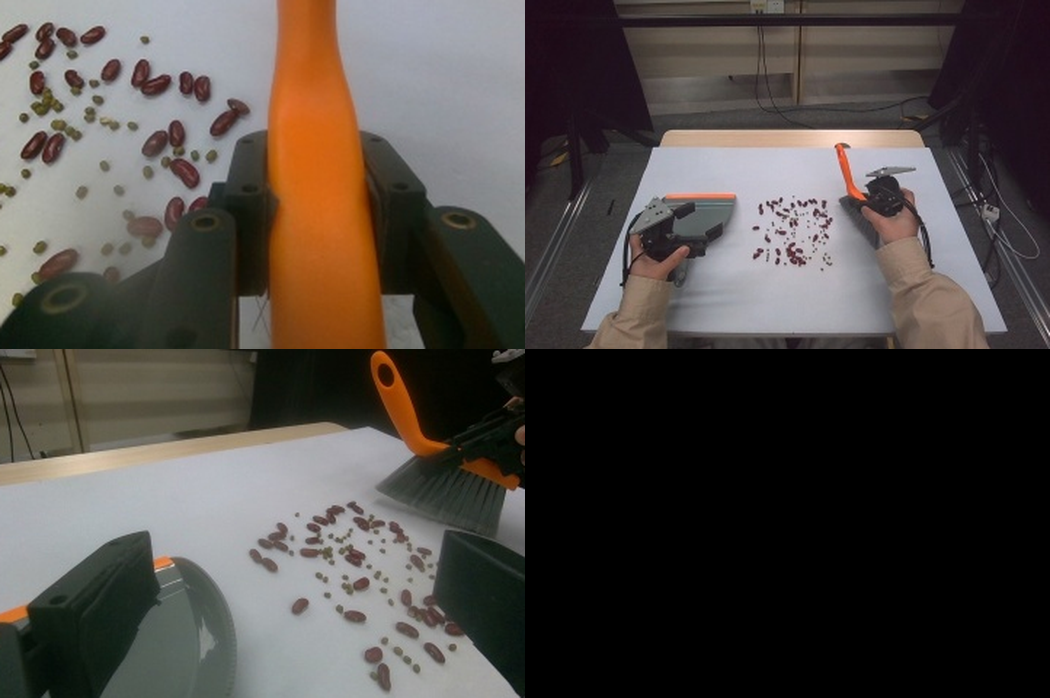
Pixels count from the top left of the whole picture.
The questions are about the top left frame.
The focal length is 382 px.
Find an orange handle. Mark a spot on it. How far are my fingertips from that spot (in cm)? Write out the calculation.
Where the fingertips would meet: at (304, 160), depth ~ 11.2 cm
Orange handle: at (311, 105), depth ~ 9.0 cm
Ahead = object depth - fingertip depth = 9.0 - 11.2 = -2.2 cm
Right of the fingertips ~ 0.0 cm
Down from the fingertips ~ -1.4 cm
Distance = sqrt(ahead**2 + right**2 + down**2) = sqrt((-2.2)**2 + 0.0**2 + (-1.4)**2) = 2.6 cm
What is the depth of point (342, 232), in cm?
7.7
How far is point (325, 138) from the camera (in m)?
0.086
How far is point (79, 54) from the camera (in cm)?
22.0
